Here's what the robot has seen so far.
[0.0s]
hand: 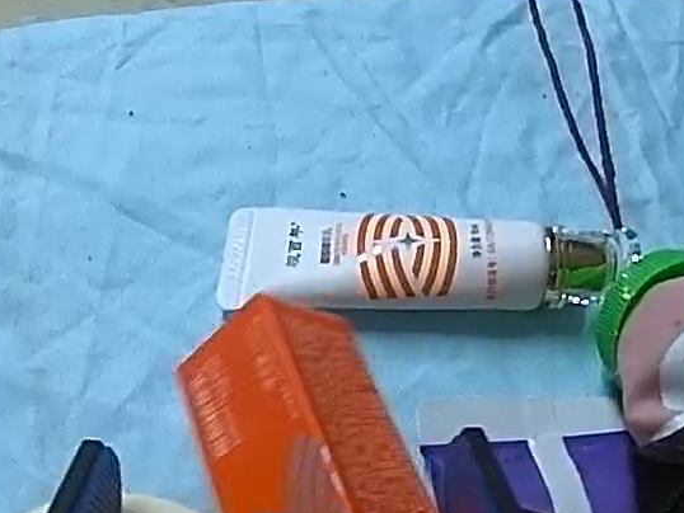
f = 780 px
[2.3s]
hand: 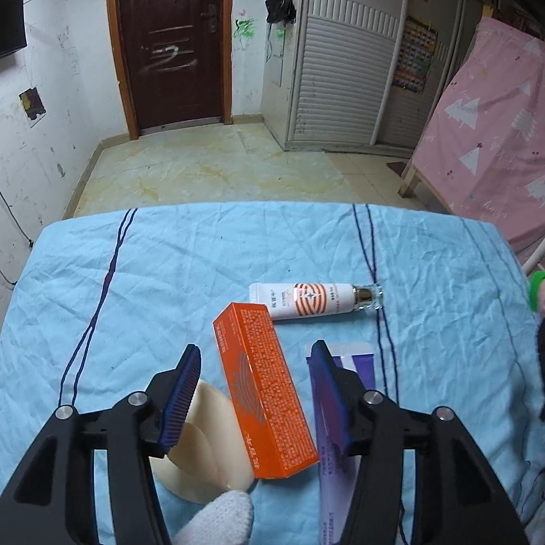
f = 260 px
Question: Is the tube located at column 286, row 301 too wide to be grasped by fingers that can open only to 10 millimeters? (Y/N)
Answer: Y

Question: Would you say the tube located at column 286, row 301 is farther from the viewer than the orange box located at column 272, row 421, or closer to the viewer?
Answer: farther

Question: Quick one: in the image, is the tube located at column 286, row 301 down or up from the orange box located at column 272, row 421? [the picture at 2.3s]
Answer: up

